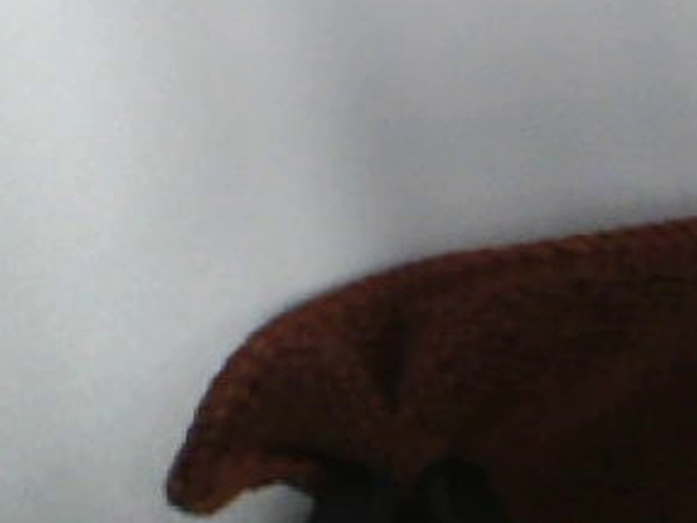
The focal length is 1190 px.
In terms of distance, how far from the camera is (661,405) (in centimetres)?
12.3

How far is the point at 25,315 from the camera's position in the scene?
131mm

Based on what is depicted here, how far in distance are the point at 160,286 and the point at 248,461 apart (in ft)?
0.07

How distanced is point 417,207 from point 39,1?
4.8cm

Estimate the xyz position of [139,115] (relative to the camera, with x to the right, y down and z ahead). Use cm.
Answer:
(-2.3, -1.6, 13.3)

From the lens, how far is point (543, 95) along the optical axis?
130mm

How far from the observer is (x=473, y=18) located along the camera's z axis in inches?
5.18

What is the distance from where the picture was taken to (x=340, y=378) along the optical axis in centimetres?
12.5

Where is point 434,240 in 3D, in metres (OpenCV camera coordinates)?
(0.009, -0.002, 0.130)

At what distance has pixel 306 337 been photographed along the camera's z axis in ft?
0.41

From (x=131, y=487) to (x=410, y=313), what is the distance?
0.115 feet

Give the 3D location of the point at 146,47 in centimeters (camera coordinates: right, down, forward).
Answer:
(-2.2, -2.4, 13.3)

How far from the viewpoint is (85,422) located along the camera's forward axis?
5.12 inches

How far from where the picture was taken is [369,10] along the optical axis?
132 mm

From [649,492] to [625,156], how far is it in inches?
1.42

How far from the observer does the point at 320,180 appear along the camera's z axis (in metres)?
0.13

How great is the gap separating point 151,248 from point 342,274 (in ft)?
0.07

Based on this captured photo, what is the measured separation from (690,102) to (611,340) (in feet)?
0.09
